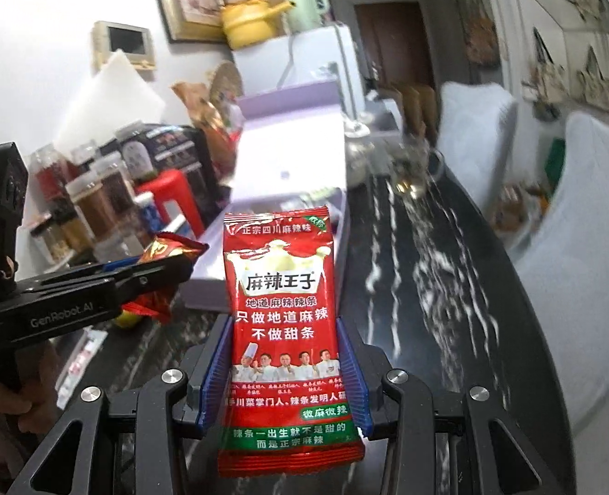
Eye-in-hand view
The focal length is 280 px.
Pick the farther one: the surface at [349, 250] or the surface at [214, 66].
the surface at [214, 66]

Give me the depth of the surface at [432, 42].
2704 millimetres

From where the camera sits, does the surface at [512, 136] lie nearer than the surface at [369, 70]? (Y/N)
Y

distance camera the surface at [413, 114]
1062 millimetres

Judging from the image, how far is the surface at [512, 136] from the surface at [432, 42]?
3431 millimetres

